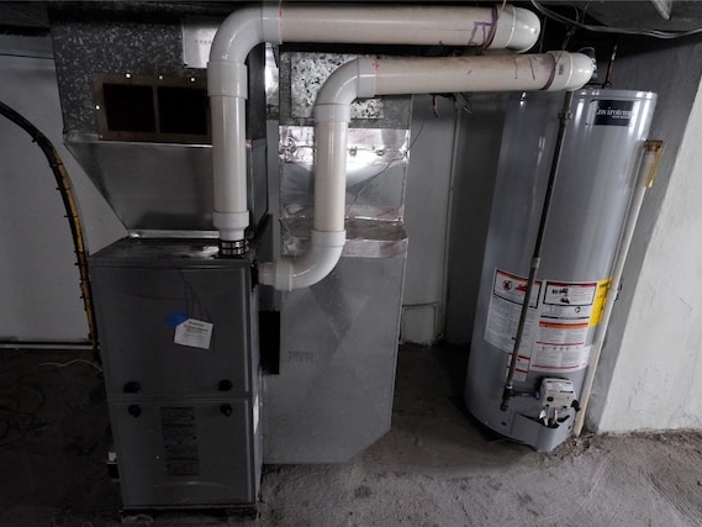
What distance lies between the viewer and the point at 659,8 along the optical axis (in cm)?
109

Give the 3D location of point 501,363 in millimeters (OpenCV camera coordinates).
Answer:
(653, 435, 1746)

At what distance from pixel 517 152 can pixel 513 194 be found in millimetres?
162

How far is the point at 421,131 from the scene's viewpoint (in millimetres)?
2204

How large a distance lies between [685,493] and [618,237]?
106 centimetres

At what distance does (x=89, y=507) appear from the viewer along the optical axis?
142cm

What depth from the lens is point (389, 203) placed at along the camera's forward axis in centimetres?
139

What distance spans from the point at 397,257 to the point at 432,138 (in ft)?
3.94

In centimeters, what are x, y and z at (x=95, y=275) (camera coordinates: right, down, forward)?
(-74, 4, 112)

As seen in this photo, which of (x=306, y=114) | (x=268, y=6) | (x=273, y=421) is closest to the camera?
(x=268, y=6)

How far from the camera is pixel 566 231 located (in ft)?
4.94

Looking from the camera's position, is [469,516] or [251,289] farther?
[469,516]

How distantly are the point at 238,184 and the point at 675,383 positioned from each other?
6.69 feet

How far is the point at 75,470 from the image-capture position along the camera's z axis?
156 centimetres

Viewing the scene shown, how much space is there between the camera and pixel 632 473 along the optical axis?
1.70 metres

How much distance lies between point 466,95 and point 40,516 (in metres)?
2.61

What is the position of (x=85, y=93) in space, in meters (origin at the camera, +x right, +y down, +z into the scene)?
(-0.76, -0.49, 1.12)

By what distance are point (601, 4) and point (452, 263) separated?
5.03ft

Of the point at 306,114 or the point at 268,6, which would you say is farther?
the point at 306,114

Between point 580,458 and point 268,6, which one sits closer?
point 268,6

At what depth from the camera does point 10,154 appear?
205 centimetres

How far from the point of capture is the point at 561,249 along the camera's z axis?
60.1 inches

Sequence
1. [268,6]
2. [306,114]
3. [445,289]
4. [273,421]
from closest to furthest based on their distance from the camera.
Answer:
[268,6], [306,114], [273,421], [445,289]
